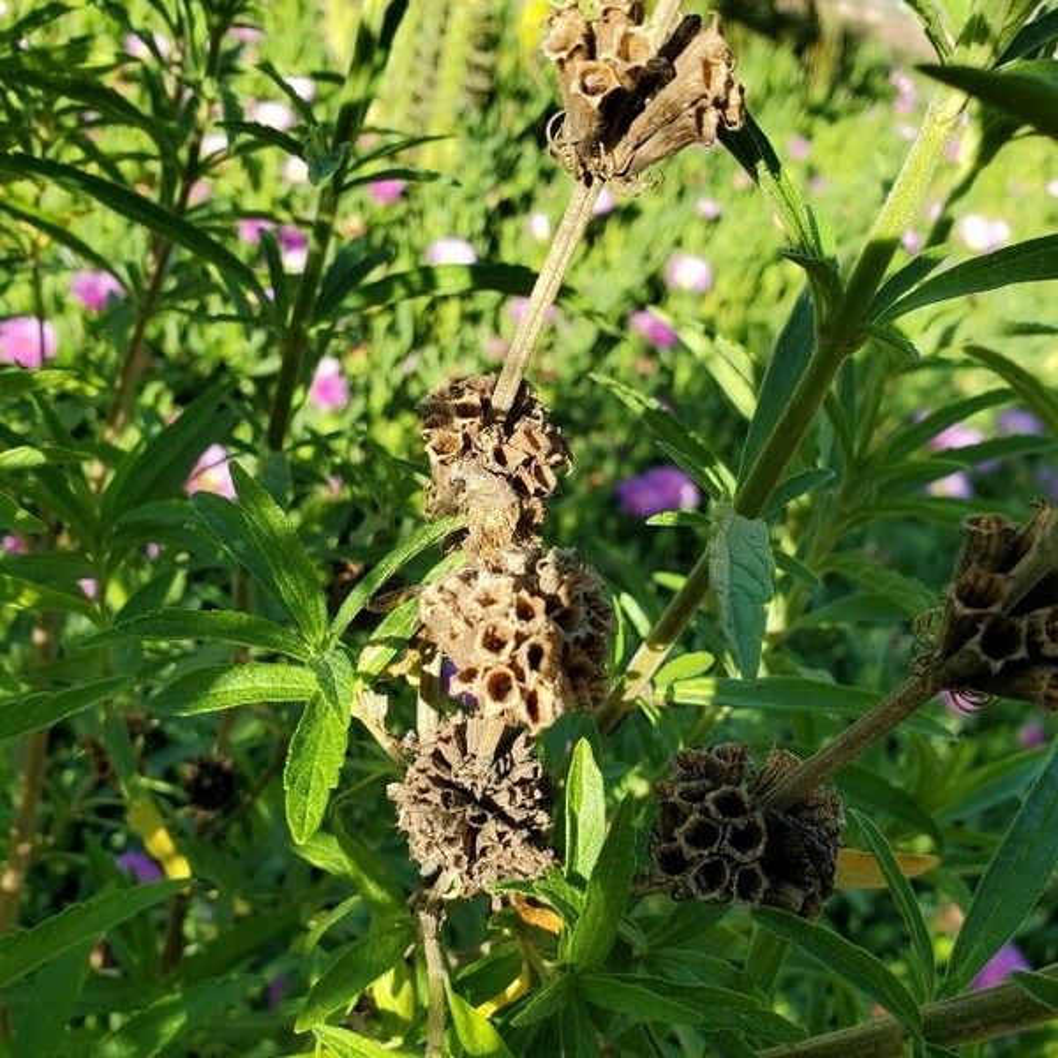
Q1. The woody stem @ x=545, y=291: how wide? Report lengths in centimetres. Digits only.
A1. 0.5

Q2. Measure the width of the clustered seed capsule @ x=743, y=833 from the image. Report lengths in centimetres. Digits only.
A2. 3.5

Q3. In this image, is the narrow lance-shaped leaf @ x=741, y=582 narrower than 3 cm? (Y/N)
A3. Y

